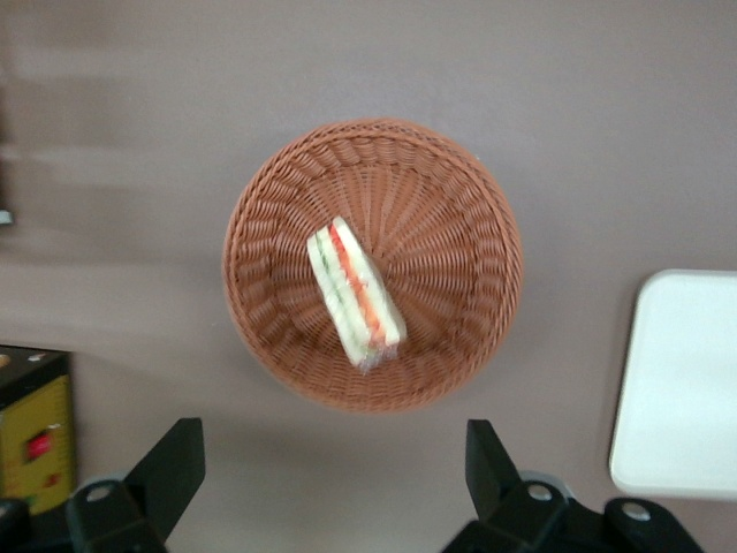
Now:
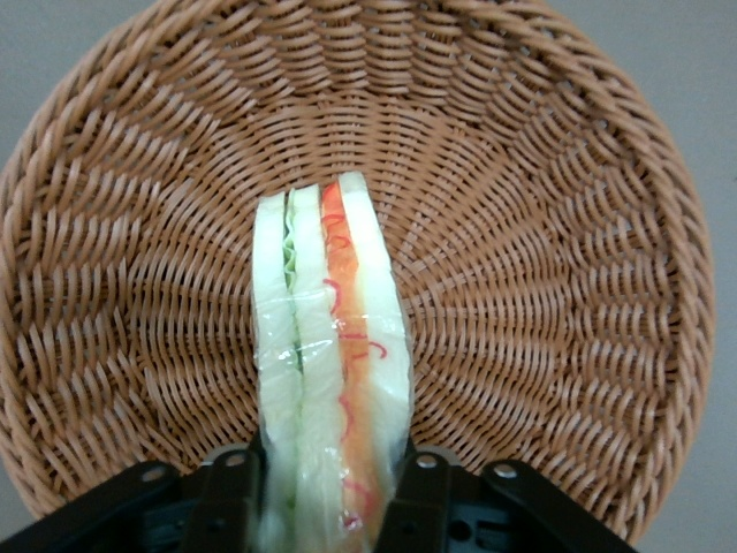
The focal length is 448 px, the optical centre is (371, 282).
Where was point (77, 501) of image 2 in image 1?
on the gripper
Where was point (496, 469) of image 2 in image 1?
on the gripper
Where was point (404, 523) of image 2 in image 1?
on the gripper
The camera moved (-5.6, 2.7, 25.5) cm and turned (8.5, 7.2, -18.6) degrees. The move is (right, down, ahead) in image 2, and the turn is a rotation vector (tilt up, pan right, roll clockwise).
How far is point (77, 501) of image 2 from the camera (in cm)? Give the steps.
In image 1: it moves with the camera, so can't triangulate
Depth ≈ 10.1 cm
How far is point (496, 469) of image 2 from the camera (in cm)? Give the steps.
In image 1: it moves with the camera, so can't triangulate
Depth ≈ 11.2 cm
